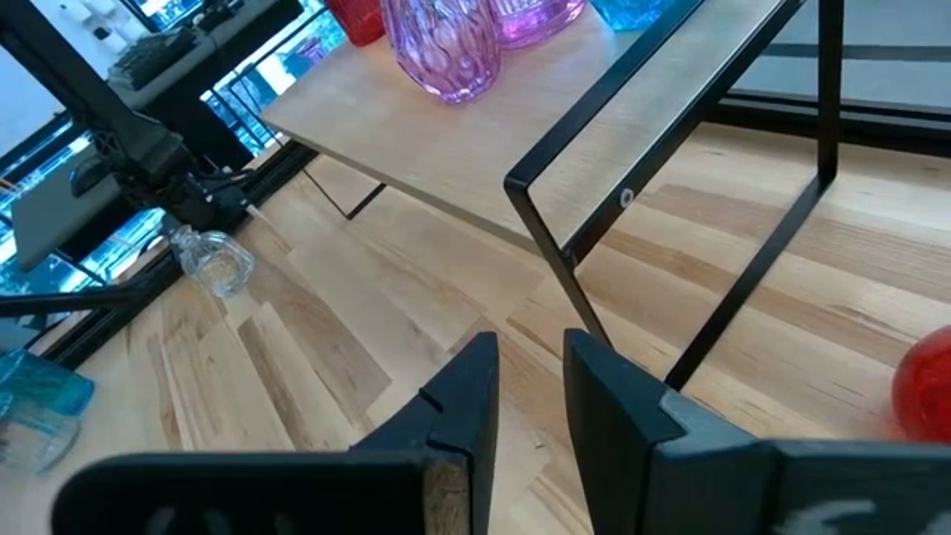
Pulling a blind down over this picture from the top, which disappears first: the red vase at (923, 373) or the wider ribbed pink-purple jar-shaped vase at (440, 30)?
the wider ribbed pink-purple jar-shaped vase

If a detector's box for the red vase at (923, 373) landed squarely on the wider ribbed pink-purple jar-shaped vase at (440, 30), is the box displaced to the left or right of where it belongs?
left

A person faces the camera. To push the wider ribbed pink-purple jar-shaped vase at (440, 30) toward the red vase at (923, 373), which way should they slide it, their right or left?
left

